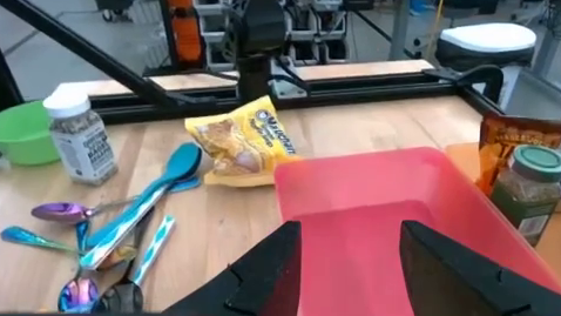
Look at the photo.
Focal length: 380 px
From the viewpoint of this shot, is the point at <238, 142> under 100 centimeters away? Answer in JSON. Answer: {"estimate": true}
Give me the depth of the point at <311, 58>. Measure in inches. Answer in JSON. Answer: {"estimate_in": 91.4}
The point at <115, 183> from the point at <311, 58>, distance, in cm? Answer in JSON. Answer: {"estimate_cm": 197.8}
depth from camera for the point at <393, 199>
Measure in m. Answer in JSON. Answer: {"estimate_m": 0.433}
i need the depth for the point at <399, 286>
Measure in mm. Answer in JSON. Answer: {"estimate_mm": 340}
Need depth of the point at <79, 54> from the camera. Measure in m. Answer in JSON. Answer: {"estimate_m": 0.559}
